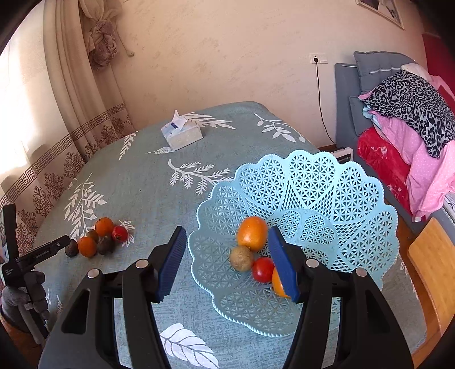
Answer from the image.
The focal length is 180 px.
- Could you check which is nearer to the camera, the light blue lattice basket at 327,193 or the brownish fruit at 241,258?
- the brownish fruit
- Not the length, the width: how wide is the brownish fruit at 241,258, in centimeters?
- 2.6 cm
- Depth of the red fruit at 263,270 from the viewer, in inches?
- 6.1 in
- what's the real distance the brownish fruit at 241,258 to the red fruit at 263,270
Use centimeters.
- 2.5 cm
